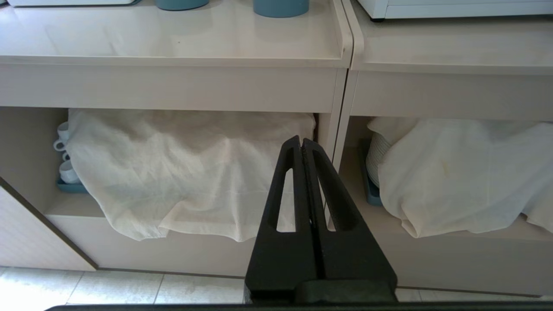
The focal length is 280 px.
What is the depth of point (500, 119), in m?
0.478
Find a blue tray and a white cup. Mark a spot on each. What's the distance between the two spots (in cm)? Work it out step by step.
Blue tray: pixel (371, 189), depth: about 82.6 cm
White cup: pixel (68, 174), depth: about 84.3 cm
Gap across the image: about 90.9 cm
Depth gap = 84.3 - 82.6 = 1.7 cm
Distance = sqrt(gap across the image^2 + depth gap^2) = sqrt(90.9^2 + 1.7^2) = 90.9 cm
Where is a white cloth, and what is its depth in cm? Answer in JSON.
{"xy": [173, 166], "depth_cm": 76.2}
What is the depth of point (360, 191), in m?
0.858
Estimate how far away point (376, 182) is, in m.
0.813
